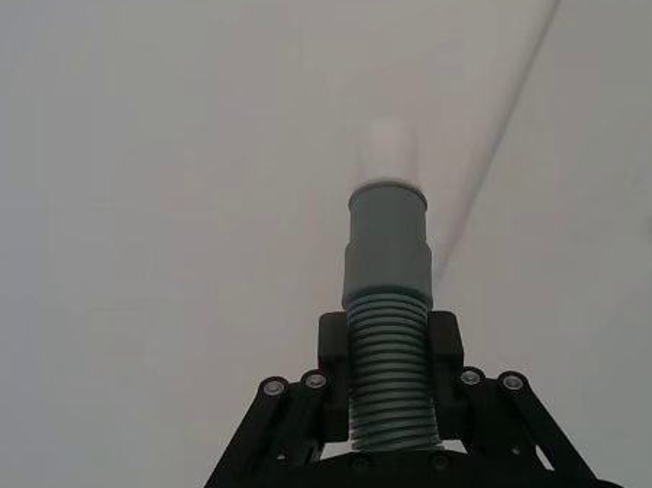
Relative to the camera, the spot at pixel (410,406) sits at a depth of 13.8 centimeters.
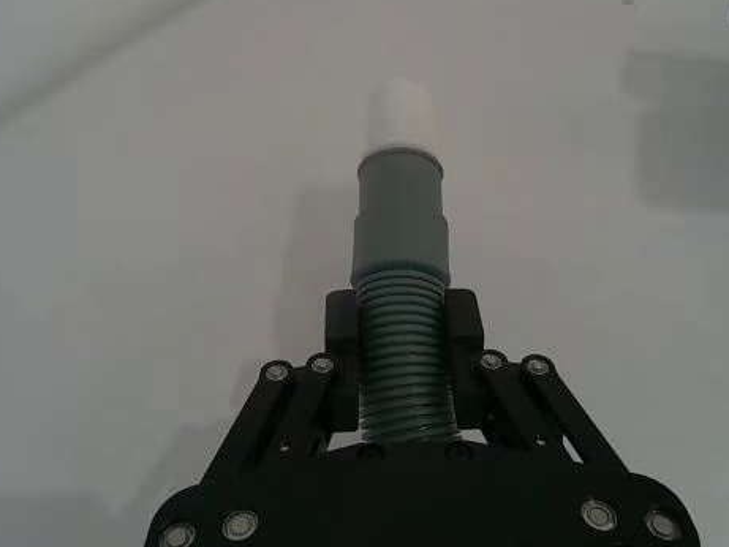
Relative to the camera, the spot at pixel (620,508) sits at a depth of 9.8 centimeters.
